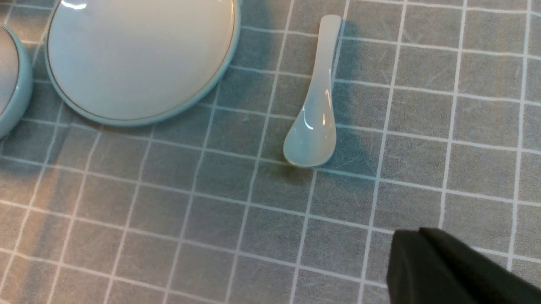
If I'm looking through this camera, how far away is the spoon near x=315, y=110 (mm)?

314 mm.

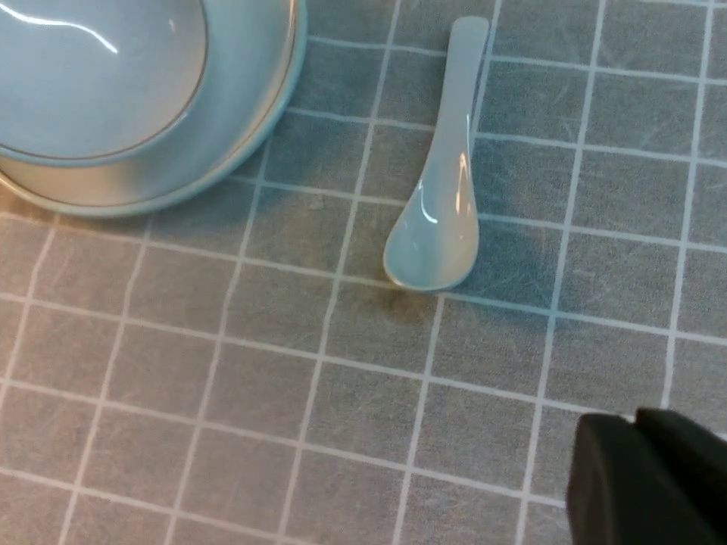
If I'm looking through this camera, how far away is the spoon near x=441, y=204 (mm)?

309 mm.

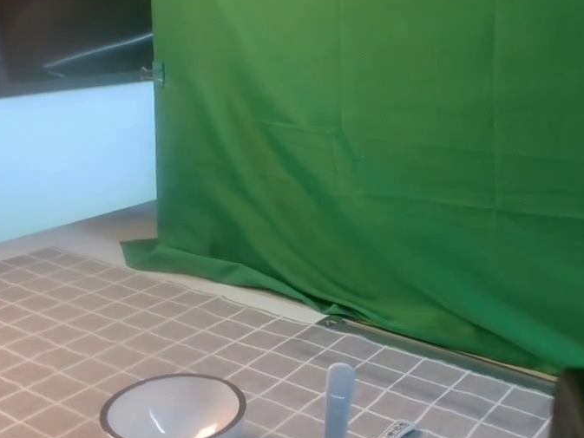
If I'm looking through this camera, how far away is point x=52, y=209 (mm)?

2069 mm.

